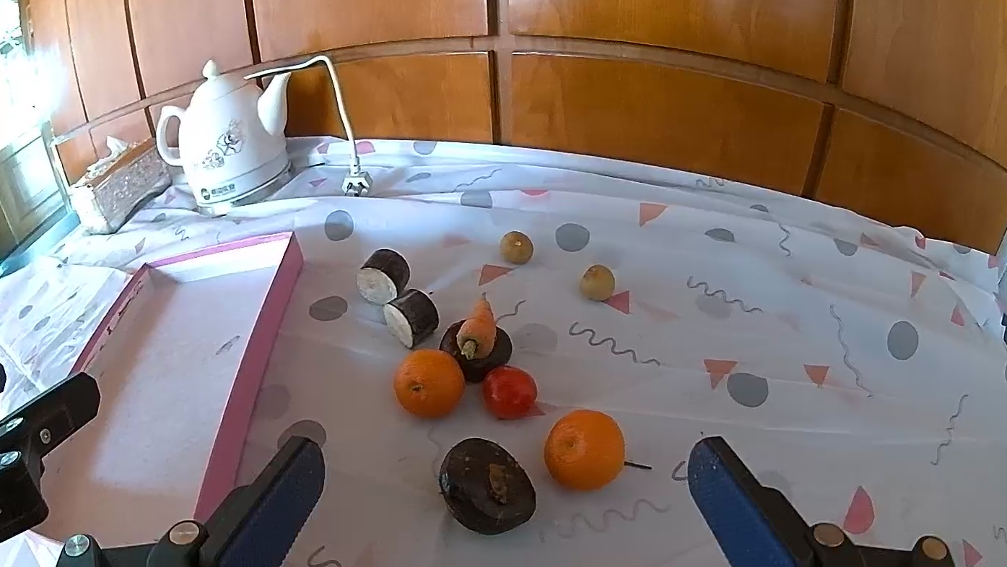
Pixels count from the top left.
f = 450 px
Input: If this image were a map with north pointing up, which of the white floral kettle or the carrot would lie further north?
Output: the white floral kettle
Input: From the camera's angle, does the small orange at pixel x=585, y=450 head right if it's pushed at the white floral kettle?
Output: no
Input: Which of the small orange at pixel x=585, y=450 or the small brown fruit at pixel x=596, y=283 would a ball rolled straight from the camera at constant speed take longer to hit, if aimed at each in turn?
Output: the small brown fruit
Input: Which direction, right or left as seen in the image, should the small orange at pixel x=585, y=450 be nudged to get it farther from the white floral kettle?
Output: right
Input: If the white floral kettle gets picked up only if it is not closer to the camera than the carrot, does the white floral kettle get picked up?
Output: yes
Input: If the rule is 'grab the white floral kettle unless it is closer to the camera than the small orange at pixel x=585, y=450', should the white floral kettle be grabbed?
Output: yes
